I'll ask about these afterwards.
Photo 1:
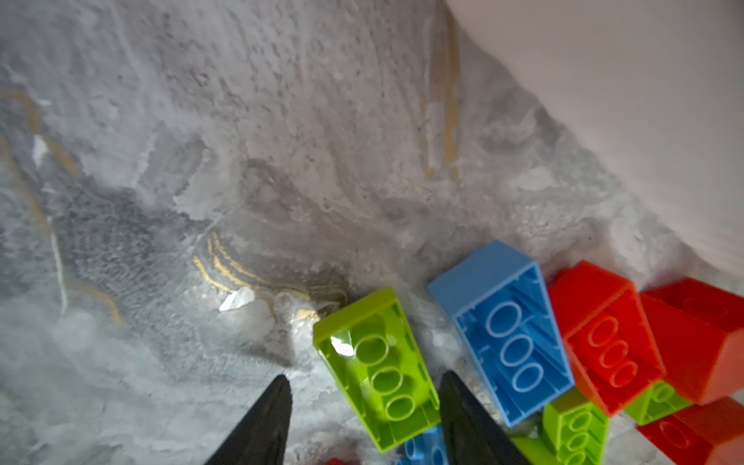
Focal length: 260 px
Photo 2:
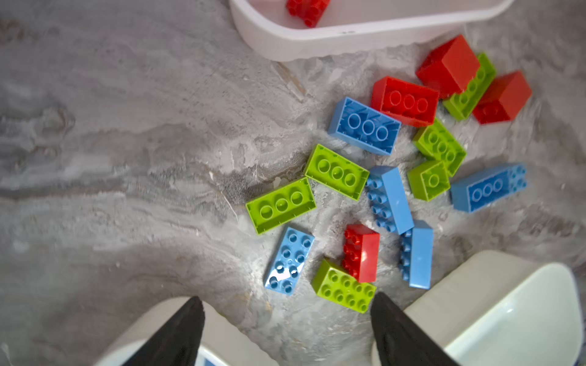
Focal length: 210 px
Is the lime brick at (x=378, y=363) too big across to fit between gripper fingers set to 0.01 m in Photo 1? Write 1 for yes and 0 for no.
1
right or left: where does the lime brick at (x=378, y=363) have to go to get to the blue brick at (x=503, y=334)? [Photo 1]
right
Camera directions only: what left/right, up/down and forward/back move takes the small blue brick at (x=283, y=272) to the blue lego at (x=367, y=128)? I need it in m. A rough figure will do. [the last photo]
0.08 right, 0.14 up and 0.01 back
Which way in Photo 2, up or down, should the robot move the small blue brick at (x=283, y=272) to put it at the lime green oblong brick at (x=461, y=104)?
up
